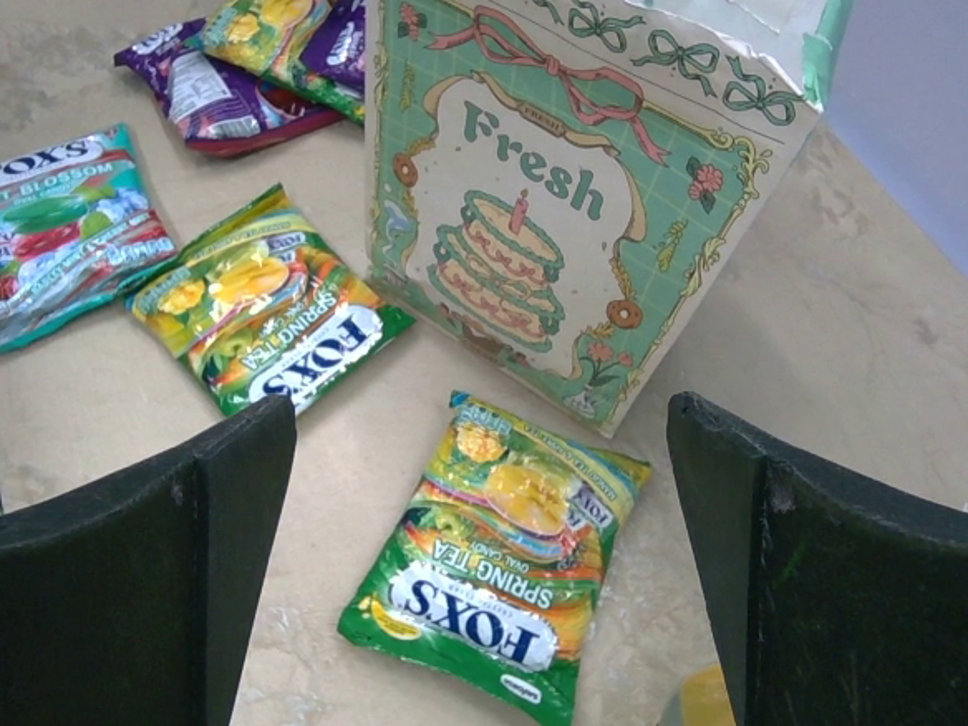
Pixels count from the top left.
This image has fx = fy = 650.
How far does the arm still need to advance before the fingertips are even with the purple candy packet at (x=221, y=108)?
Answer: That'd be 369 mm.
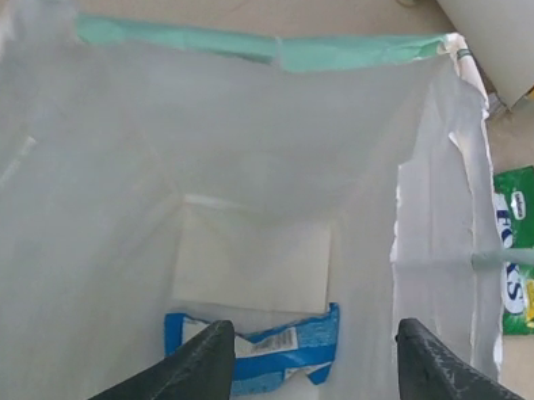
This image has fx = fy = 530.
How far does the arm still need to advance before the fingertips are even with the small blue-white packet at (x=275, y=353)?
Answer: That'd be 97 mm.
